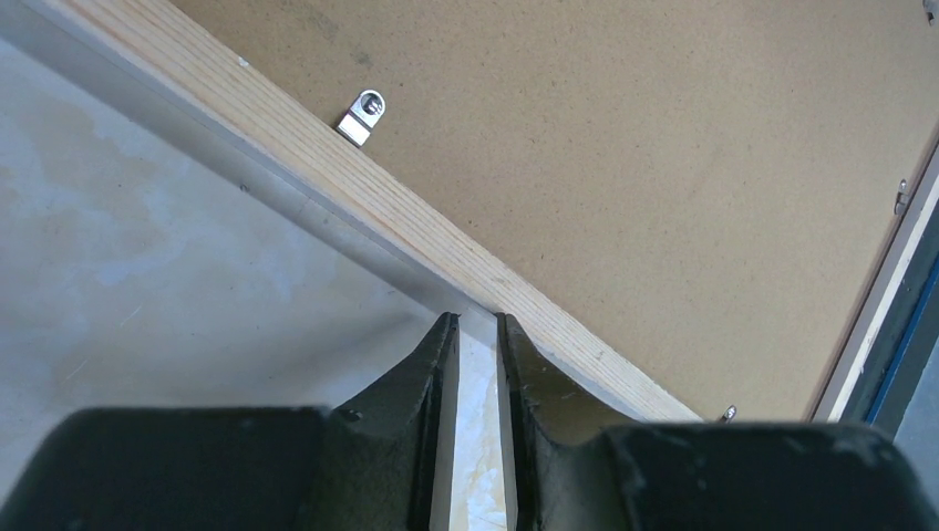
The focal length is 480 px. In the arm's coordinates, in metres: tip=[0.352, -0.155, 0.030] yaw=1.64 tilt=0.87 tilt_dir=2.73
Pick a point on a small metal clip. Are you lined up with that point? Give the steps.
Small metal clip: at (357, 124)
Going straight down, the gripper lands at: (472, 325)
Gap right in the image ~ -0.035 m
Gap up in the image ~ 0.060 m
Image right, in the arm's axes = (cos(yaw), sin(yaw)) = (cos(1.64), sin(1.64)) = (-0.069, 0.998)
Image up, in the arm's axes = (-sin(yaw), cos(yaw)) = (-0.998, -0.069)
Move = gap right * image right + gap up * image up = -0.035 * (-0.069, 0.998) + 0.060 * (-0.998, -0.069) = (-0.057, -0.039) m
Goal = tip + move = (0.352, -0.155) + (-0.057, -0.039) = (0.295, -0.194) m
Length of the move = sqrt((-0.057)**2 + (-0.039)**2) = 0.069 m
Lined up (within 0.02 m)? 0.069 >= 0.02, so no
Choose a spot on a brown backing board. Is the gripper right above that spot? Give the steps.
Brown backing board: at (667, 146)
Going straight down, the gripper lands at: (472, 325)
Gap right in the image ~ 0.092 m
Gap up in the image ~ 0.062 m
Image right, in the arm's axes = (cos(yaw), sin(yaw)) = (cos(1.64), sin(1.64)) = (-0.069, 0.998)
Image up, in the arm's axes = (-sin(yaw), cos(yaw)) = (-0.998, -0.069)
Move = gap right * image right + gap up * image up = 0.092 * (-0.069, 0.998) + 0.062 * (-0.998, -0.069) = (-0.068, 0.088) m
Goal = tip + move = (0.352, -0.155) + (-0.068, 0.088) = (0.284, -0.067) m
Length of the move = sqrt((-0.068)**2 + 0.088**2) = 0.111 m
Lined up (within 0.02 m)? 0.111 >= 0.02, so no
